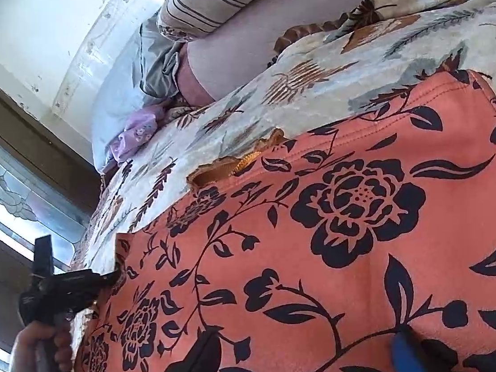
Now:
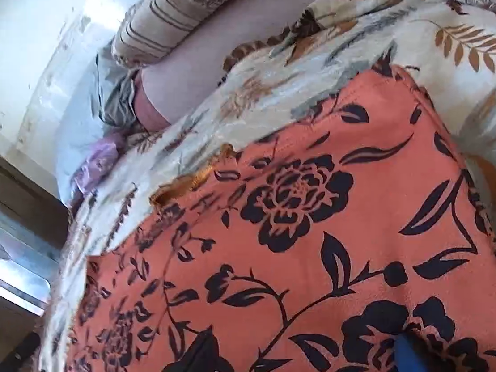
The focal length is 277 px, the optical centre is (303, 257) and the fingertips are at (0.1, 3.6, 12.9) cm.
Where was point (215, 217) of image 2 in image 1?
[260, 211]
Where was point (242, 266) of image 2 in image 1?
[289, 275]
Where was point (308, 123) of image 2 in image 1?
[372, 119]
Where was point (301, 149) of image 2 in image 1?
[364, 148]
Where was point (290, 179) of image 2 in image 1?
[351, 182]
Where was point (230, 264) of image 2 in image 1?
[275, 270]
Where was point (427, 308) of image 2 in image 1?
[493, 361]
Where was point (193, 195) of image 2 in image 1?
[235, 181]
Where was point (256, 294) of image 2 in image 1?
[305, 312]
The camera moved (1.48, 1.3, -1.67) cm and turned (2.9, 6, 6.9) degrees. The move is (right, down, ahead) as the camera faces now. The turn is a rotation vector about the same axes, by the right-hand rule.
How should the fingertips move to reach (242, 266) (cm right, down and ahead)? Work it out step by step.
In image 1: (289, 275)
Lens distortion: small
With the camera's turn undone = (289, 275) rotated by (-2.9, -6, -6.9) degrees = (263, 293)
Disparity in y = 293 − 266 = 27 px
Pixels from centre = 293 − 257 = 36 px
Depth = (focal length × move down − pixels from centre × move ahead) / disparity = (277 × 1.3 − 36 × (-1.67)) / 27 = (360.1 − (-60.12)) / 27 = 420.22 / 27 = 15.6 cm
Right of the camera = (x − centre x) × depth / focal length = (242 − 303) × 15.6 / 277 = -3.4 cm
Down from the camera = (y − centre y) × depth / focal length = (266 − 257) × 15.6 / 277 = 0.5 cm
From the fingertips = (right, down, depth) − fingertips = (-3.4, 0.5, 15.6) − (0.1, 3.6, 12.9) = (-3.5, -3.1, 2.7) cm
Between the fingers? no
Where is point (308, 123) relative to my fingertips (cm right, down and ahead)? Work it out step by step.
In image 1: (372, 119)
Lens distortion: too large to triangulate
Estimated depth ≈ 20.3 cm
Right of the camera ≈ 0.4 cm
Down from the camera ≈ -10.7 cm
From the fingertips = (right, down, depth) − fingertips = (0.4, -10.7, 20.3) − (0.1, 3.6, 12.9) = (0.3, -14.3, 7.4) cm
Between the fingers? no
